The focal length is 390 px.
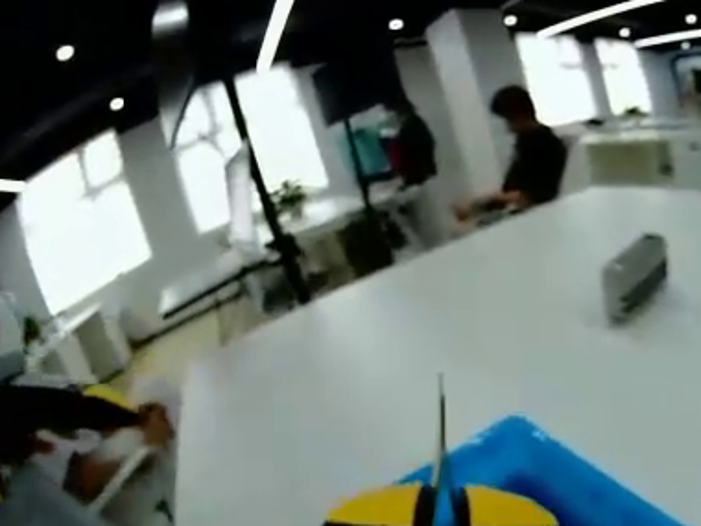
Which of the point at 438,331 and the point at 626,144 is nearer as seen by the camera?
the point at 438,331

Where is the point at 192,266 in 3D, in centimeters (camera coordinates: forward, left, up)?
(404.0, 173.6, -1.2)

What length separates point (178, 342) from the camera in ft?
12.04

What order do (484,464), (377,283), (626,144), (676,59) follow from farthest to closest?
(676,59)
(626,144)
(377,283)
(484,464)

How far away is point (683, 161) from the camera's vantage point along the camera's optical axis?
1.77 metres

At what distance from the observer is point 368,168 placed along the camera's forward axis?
6.087 feet

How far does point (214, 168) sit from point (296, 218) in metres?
1.65

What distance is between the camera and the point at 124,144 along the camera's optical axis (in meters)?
3.65

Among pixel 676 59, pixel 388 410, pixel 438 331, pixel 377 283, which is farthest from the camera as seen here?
pixel 676 59

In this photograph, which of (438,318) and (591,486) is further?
(438,318)

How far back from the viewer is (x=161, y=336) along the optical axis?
410.2 cm

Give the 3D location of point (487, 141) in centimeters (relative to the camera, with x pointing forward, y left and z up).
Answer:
(368.4, -134.6, 127.1)

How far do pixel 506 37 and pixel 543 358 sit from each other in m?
4.32

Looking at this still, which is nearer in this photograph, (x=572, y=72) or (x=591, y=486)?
(x=591, y=486)

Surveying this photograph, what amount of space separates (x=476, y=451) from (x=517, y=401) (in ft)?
0.38

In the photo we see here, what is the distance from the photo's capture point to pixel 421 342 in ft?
1.55

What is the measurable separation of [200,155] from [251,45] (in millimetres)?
1260

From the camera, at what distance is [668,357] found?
0.26 meters

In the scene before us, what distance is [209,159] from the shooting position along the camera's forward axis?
3939mm

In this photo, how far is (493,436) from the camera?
21.5 centimetres

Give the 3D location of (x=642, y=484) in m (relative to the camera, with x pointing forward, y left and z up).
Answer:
(0.167, -0.180, -0.142)

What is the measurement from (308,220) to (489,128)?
7.389 feet

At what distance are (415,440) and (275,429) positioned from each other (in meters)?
0.17
